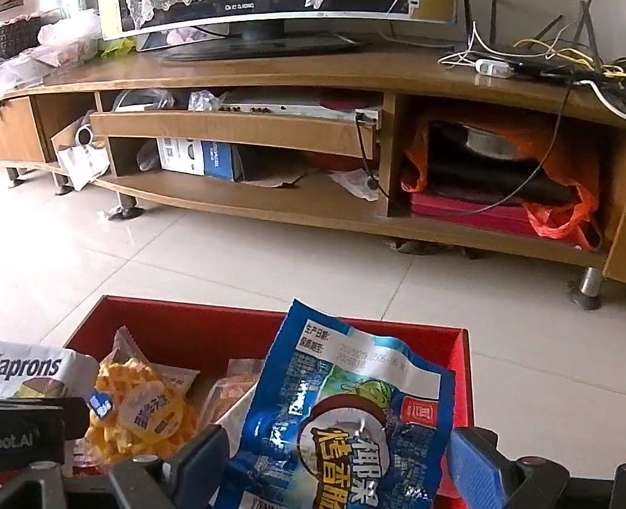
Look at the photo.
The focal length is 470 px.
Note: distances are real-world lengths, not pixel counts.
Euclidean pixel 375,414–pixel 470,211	69.0 centimetres
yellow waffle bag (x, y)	140,414
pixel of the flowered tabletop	not in this picture
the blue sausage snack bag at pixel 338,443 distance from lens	12.4 centimetres
